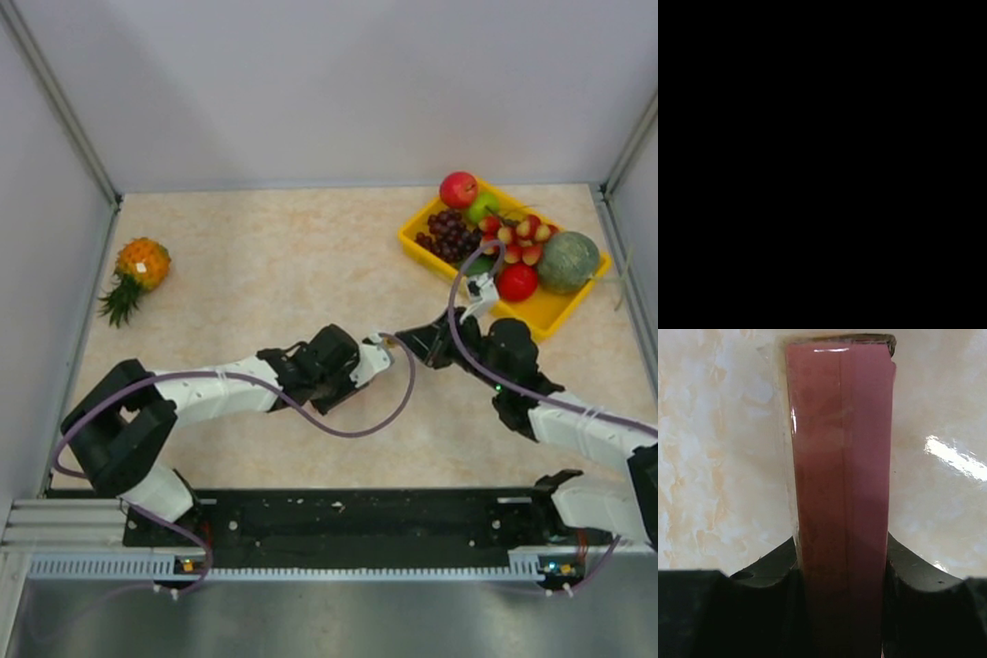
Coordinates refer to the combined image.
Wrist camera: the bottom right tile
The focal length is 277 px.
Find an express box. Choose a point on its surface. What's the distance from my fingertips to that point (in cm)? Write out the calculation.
Where the fingertips would meet: pixel (843, 524), depth ~ 14.9 cm
Express box: pixel (840, 446), depth ~ 6.7 cm
Forward = object depth - fingertip depth = 6.7 - 14.9 = -8.2 cm
Right of the fingertips ~ -0.1 cm
Down from the fingertips ~ -2.9 cm
Total distance = sqrt(forward**2 + right**2 + down**2) = sqrt((-8.2)**2 + (-0.1)**2 + (-2.9)**2) = 8.7 cm
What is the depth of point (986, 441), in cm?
14.0
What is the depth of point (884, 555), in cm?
7.8
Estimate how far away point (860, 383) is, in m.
0.062
